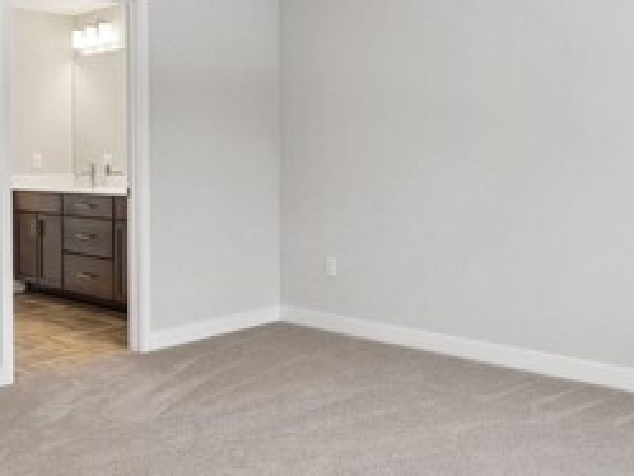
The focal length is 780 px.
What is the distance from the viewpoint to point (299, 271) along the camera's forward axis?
5.27 meters

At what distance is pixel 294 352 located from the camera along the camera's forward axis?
454 cm

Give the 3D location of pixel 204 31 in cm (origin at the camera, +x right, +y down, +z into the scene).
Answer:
(-68, -128, 483)

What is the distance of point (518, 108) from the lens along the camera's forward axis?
156 inches

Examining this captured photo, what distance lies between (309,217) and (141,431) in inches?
83.9

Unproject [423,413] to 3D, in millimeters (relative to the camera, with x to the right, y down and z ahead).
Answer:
(476, 749, 3436)

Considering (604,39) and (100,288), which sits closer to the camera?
(604,39)

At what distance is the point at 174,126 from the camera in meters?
4.71

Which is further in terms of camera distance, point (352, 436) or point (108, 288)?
point (108, 288)

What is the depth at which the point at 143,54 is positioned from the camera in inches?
178

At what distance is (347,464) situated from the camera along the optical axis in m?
2.92

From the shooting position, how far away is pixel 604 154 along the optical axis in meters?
3.63

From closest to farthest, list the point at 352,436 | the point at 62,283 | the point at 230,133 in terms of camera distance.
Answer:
the point at 352,436
the point at 230,133
the point at 62,283

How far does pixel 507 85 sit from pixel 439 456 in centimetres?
200

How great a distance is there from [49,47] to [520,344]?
16.2ft

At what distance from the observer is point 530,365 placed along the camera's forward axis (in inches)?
160

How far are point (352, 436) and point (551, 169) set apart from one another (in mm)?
1677

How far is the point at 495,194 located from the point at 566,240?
48cm

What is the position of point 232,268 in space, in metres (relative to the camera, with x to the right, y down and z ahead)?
(-0.51, 0.18, 5.10)

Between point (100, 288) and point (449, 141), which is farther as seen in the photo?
point (100, 288)

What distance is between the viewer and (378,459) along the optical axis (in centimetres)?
295

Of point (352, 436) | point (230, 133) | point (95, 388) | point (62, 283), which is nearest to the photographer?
point (352, 436)

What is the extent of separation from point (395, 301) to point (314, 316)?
0.69 metres
